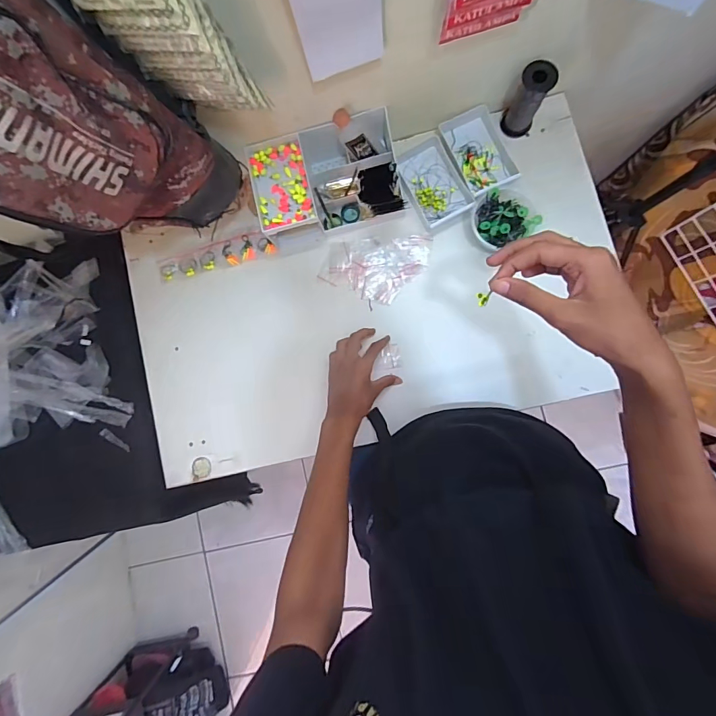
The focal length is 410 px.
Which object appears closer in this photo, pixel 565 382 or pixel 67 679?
pixel 565 382

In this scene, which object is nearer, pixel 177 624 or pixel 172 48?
pixel 172 48

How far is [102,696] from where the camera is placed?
3.839 feet

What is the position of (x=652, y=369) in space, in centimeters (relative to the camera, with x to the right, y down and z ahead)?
(21.9, 0.7, 31.8)

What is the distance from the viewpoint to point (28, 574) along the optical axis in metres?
1.049

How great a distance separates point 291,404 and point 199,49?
1.727 ft

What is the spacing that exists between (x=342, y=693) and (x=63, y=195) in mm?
479

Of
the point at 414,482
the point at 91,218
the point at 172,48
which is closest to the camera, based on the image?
the point at 172,48

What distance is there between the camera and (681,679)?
9.04 inches

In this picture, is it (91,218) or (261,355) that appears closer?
(91,218)

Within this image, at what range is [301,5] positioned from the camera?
1.249 feet

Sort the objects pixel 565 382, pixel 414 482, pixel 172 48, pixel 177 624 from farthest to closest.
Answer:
pixel 177 624, pixel 565 382, pixel 414 482, pixel 172 48

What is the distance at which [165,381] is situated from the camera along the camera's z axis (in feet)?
2.350

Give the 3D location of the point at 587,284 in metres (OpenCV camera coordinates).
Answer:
(0.179, -0.059, 0.326)

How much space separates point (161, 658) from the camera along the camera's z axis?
128.7cm

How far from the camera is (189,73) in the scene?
38.2 cm

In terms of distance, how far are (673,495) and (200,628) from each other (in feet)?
4.884

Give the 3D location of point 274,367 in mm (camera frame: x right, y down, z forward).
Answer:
(-151, 14, 723)

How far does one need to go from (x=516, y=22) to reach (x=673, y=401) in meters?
0.485

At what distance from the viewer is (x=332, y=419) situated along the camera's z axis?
593 millimetres

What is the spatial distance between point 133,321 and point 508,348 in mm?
652

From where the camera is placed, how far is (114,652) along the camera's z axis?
49.46 inches

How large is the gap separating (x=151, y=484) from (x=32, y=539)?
0.775 feet
